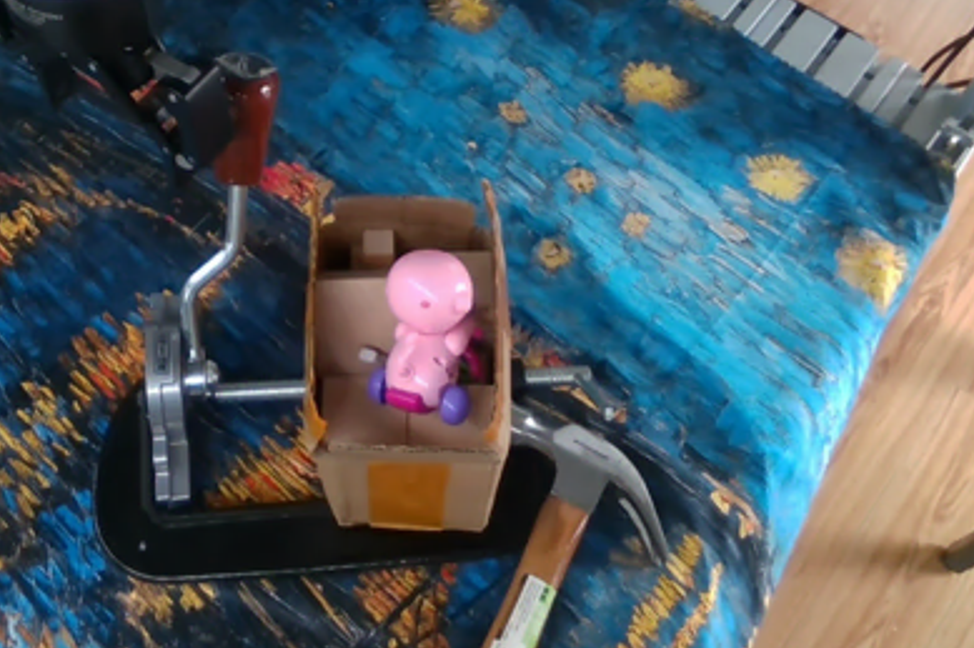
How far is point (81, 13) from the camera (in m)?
0.511
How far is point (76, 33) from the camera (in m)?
0.521
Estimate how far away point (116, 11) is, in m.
0.517
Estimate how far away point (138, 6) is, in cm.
52.8
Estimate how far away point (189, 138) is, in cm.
56.6
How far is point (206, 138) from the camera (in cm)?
58.3
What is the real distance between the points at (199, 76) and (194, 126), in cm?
2.6
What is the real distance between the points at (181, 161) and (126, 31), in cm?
9.5
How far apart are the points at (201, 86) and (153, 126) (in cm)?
4.6
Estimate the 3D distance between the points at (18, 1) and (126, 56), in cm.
5.7
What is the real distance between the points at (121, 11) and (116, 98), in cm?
6.5
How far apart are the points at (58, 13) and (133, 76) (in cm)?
5.8
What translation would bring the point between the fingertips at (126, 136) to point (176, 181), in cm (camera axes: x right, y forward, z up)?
3.2, -2.9, -2.7
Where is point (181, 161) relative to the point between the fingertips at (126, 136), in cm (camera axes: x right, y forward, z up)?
3.7, -4.4, -1.7
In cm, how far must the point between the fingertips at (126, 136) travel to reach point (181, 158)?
6.2
